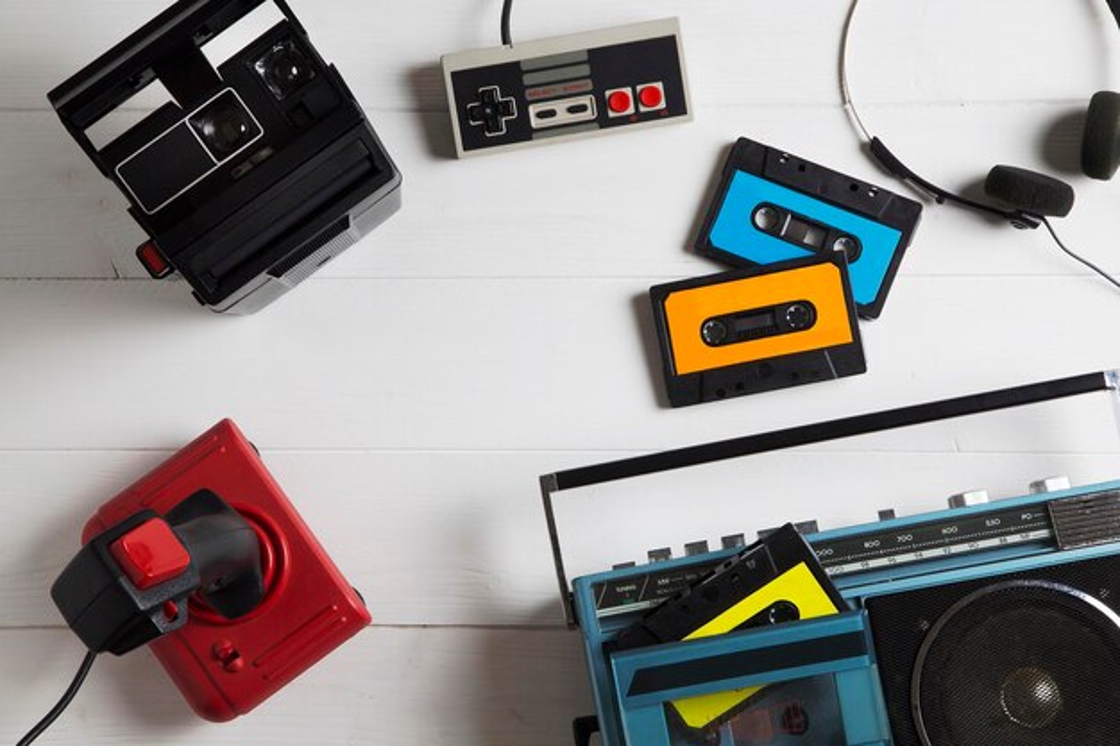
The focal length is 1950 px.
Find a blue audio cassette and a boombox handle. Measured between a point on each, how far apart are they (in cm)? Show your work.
Blue audio cassette: pixel (807, 219), depth ≈ 98.9 cm
Boombox handle: pixel (804, 440), depth ≈ 92.0 cm
Difference in the image plane ≈ 11.1 cm
Depth difference = 98.9 - 92.0 = 6.9 cm
Total distance = √(difference in the image plane² + depth difference²) = √(11.1² + 6.9²) = 13.1 cm
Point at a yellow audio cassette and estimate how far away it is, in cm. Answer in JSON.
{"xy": [736, 609], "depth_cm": 86.4}
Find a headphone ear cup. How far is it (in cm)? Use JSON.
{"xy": [1029, 192], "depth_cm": 96.5}
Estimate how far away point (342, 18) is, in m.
0.991
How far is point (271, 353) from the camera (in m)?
0.984
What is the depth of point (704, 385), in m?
0.977
